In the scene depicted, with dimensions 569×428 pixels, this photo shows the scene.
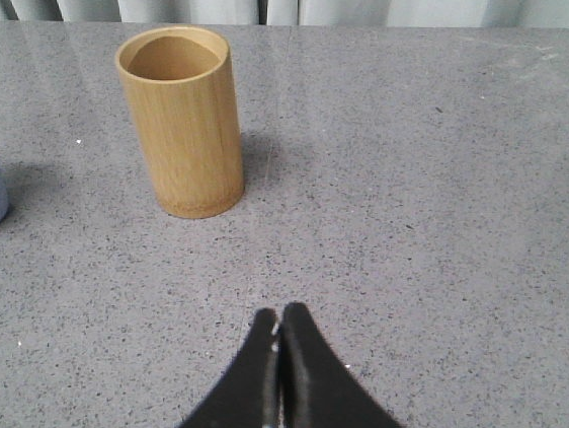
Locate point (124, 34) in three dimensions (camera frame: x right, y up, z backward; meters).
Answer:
(-0.209, 0.232, -0.647)

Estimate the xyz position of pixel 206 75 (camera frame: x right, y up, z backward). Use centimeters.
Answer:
(-5.2, 9.1, -32.8)

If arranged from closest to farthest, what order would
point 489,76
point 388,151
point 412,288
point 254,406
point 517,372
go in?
point 254,406
point 517,372
point 412,288
point 388,151
point 489,76

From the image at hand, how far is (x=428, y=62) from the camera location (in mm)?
586

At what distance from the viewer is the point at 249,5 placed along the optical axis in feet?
2.144

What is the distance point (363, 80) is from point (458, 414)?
37.6 cm

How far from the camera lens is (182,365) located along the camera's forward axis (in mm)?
321

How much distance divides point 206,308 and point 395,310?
13.2 centimetres

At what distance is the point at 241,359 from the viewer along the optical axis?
0.292 feet

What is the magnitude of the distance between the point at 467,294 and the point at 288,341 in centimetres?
29.3

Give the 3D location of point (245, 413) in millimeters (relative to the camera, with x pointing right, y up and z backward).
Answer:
(-6, -29, -73)

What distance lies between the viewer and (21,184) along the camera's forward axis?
17.56 inches

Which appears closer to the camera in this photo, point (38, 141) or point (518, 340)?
point (518, 340)

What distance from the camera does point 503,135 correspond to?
48.5 centimetres

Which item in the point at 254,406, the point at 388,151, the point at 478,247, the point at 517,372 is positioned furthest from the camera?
the point at 388,151

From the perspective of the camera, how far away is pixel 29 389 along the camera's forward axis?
0.311 metres

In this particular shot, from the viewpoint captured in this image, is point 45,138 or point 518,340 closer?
point 518,340

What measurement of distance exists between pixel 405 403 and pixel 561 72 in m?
0.445

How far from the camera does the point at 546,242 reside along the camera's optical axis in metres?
0.389

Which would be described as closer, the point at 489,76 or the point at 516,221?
the point at 516,221

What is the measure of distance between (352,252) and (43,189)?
0.908 feet

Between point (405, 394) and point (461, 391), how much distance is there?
3.4cm

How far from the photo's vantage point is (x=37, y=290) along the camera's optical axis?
14.33 inches
